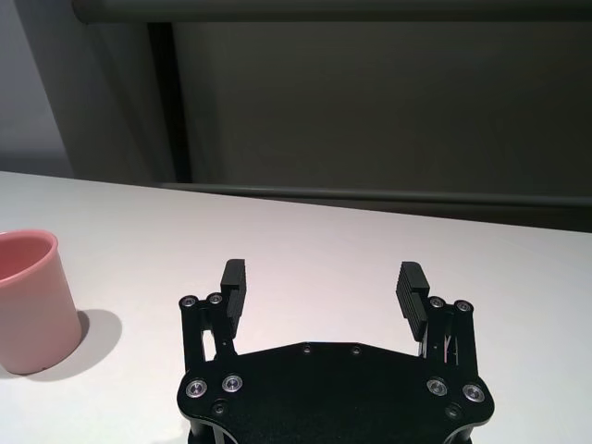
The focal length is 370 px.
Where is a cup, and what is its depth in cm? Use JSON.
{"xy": [30, 300], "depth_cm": 22.8}
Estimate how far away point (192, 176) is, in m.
1.033
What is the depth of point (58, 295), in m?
0.248
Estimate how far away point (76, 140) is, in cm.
62.1
